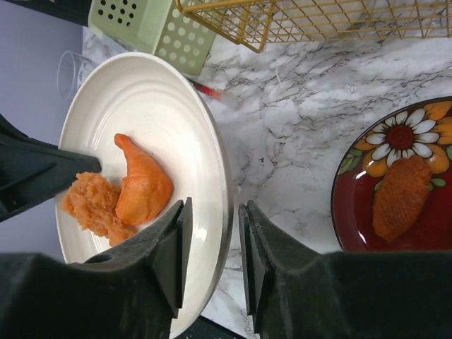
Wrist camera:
Q1. One statement says the plate @ x=135, y=97 is right of the image centre; another says it is left. Which should be accepted, the first or the second?
A1. The second.

Q2. If every pixel's x were replaced by width minus x, which side would the green basket @ x=151, y=26 land on, left or right?
A2. Right.

